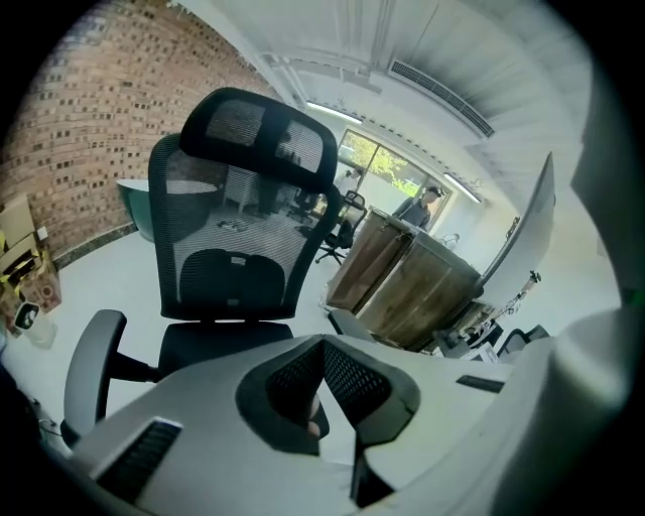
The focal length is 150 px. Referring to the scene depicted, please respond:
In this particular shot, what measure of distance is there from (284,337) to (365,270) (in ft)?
2.486

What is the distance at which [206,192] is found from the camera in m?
0.272

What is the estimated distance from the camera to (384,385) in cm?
5.2

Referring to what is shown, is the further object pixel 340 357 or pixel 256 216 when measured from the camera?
pixel 256 216

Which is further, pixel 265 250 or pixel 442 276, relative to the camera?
pixel 442 276

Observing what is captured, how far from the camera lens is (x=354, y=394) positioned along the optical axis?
6.7cm

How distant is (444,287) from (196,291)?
136.4 cm

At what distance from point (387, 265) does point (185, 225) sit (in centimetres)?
108.5

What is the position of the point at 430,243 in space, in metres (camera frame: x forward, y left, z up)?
(0.855, -0.692, 0.071)

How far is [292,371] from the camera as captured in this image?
0.230 ft

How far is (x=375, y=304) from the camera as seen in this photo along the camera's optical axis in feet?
3.558

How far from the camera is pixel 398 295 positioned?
1017 millimetres

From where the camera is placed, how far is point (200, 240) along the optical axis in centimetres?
30.1

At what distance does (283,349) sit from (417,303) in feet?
3.996

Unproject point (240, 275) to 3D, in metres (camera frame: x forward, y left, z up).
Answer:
(0.391, 0.229, -0.059)

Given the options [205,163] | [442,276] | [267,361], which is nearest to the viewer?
[267,361]

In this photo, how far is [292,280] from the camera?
1.613 feet

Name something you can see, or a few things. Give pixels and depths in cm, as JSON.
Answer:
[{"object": "backrest", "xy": [233, 253], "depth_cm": 35.9}]
